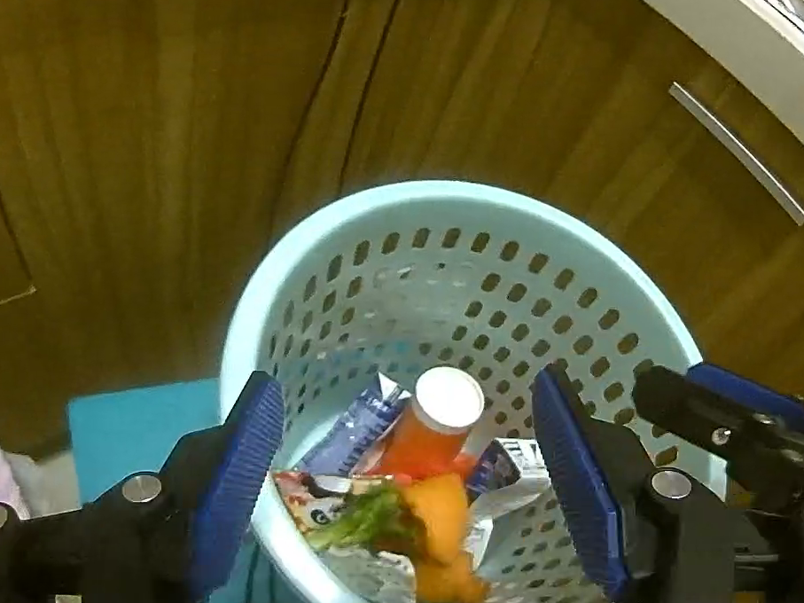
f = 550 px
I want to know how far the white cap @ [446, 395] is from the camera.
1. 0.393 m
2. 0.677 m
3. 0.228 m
1.
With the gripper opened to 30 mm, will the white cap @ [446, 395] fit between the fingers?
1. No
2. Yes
1.
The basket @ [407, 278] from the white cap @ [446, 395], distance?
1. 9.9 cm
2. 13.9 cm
1.
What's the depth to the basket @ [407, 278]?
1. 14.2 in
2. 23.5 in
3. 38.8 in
1.
